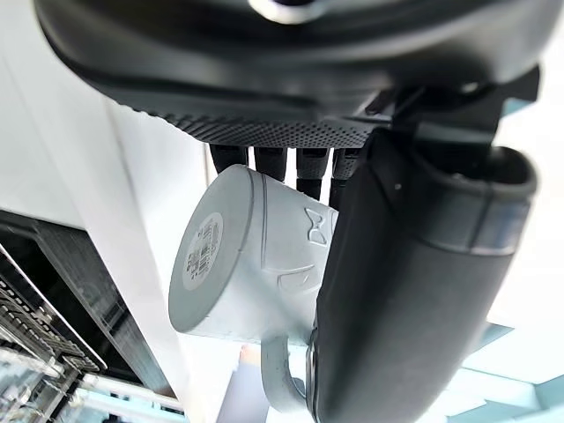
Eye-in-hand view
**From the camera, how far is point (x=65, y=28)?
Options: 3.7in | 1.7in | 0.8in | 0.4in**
1.7in

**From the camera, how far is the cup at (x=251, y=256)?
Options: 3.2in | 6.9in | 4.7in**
3.2in

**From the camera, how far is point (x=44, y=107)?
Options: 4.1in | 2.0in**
4.1in

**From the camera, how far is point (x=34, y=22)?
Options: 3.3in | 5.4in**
3.3in

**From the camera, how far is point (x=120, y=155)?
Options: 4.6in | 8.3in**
4.6in

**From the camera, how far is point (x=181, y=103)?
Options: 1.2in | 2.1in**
2.1in

